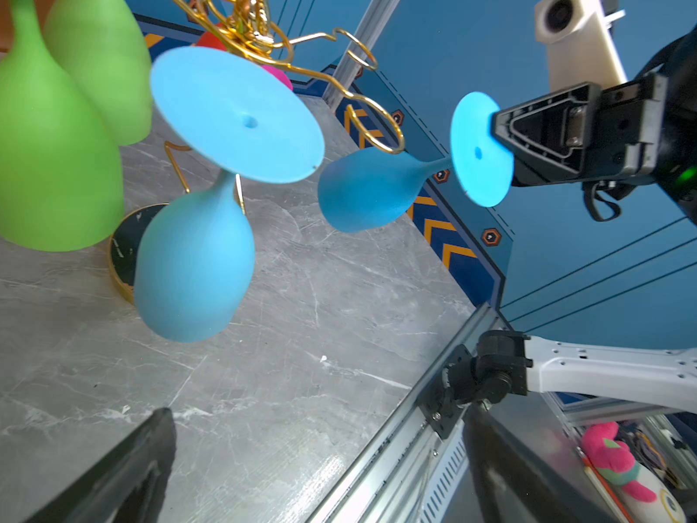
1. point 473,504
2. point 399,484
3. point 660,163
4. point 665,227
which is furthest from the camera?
point 665,227

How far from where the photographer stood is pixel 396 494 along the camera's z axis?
1.343 ft

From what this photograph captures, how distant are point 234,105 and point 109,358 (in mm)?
308

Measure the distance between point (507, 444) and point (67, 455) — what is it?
1.162 ft

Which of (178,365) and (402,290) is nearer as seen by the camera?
(178,365)

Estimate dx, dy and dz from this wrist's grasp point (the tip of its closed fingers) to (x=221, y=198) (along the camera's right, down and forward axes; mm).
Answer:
(-61, -82, 61)

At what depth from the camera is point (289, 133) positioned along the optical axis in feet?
0.452

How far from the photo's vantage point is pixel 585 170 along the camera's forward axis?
24.2 centimetres

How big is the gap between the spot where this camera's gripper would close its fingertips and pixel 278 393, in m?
0.316

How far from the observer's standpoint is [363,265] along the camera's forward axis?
60.1 centimetres

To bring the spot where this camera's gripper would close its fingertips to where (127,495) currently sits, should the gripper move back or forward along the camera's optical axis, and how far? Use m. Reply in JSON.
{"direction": "back", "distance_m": 0.028}

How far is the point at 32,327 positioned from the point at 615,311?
94.5cm

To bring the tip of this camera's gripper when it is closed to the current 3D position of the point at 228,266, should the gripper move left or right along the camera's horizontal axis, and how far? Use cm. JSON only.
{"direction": "left", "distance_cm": 6.6}

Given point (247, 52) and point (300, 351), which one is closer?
point (247, 52)

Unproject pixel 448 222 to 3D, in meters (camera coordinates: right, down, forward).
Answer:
(0.266, -0.100, 0.827)

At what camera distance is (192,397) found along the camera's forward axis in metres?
0.320

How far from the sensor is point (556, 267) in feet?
2.300

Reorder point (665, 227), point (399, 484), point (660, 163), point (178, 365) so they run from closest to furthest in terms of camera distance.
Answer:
point (660, 163)
point (178, 365)
point (399, 484)
point (665, 227)

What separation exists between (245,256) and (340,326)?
0.323m

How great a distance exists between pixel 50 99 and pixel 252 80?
0.376ft

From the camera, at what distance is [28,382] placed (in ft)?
0.810

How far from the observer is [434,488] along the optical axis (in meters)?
0.447

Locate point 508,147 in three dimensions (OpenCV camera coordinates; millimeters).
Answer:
(120, -81, 235)

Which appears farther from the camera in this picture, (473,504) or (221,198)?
(473,504)

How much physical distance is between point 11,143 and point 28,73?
36mm

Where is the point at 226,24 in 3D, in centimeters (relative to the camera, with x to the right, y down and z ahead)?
(-8.1, -14.7, 18.6)

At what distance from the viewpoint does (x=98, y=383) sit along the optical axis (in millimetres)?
276
